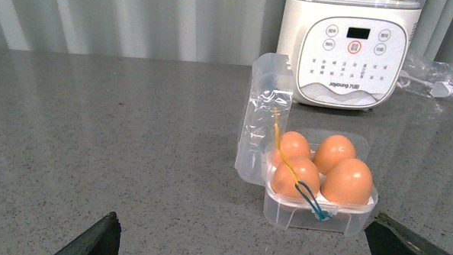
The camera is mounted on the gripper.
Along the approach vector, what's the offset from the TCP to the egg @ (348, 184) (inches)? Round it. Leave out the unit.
6
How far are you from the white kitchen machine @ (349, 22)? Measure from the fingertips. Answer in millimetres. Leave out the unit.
447
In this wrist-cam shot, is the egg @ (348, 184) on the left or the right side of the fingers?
right
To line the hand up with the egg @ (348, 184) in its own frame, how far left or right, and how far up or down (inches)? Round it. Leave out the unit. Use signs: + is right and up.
[4, -3]
